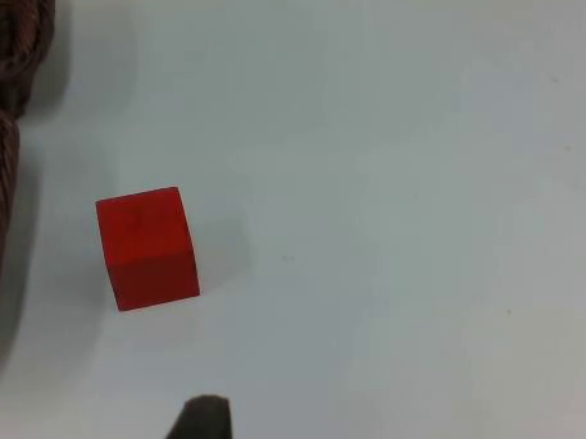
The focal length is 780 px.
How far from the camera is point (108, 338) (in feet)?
1.47

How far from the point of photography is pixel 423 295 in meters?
0.47

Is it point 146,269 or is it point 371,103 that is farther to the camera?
point 371,103

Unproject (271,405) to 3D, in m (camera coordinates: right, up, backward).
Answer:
(-0.012, -0.101, -0.420)

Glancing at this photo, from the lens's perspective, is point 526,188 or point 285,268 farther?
point 526,188

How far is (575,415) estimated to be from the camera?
1.379 feet

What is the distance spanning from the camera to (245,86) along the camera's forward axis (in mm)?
596

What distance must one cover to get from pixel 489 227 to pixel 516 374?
0.11 meters

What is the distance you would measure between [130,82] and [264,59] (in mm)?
107

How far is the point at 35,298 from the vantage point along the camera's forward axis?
46.4 cm

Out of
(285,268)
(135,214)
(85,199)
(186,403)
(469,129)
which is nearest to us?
(186,403)

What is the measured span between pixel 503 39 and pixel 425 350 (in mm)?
306

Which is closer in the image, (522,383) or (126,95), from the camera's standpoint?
(522,383)

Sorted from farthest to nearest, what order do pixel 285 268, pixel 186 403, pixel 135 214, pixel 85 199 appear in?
pixel 85 199 → pixel 285 268 → pixel 135 214 → pixel 186 403

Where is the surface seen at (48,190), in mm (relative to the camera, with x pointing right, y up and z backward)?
(-165, 20, -524)

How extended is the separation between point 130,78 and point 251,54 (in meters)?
0.10

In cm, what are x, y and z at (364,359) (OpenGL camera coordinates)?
(4.0, -7.9, -44.1)

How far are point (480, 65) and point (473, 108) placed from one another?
0.167ft

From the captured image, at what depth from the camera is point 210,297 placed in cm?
46.7

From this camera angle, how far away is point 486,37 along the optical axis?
0.64 m

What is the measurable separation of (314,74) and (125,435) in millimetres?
319

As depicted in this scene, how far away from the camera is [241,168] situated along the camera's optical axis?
0.54 metres

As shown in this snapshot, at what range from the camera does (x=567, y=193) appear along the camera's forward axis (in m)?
0.53
